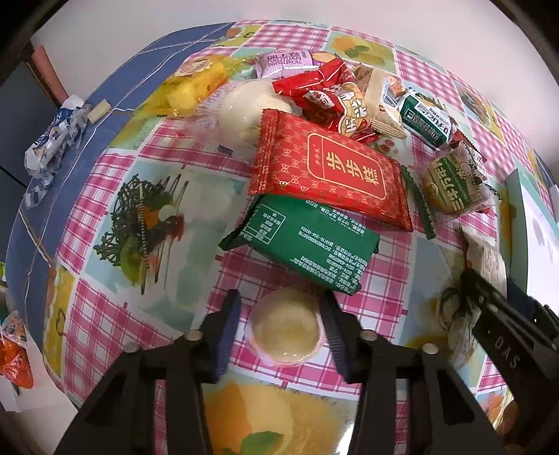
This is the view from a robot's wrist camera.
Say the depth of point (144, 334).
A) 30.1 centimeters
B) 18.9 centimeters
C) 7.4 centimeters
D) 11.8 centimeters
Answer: D)
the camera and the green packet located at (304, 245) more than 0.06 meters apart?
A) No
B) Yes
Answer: B)
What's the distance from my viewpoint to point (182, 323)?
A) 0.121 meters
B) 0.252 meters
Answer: A)
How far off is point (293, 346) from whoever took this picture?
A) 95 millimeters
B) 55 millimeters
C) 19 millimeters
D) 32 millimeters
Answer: A)
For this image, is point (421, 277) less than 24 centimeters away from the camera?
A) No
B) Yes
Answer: B)
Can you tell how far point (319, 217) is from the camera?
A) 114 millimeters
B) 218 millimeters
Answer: A)
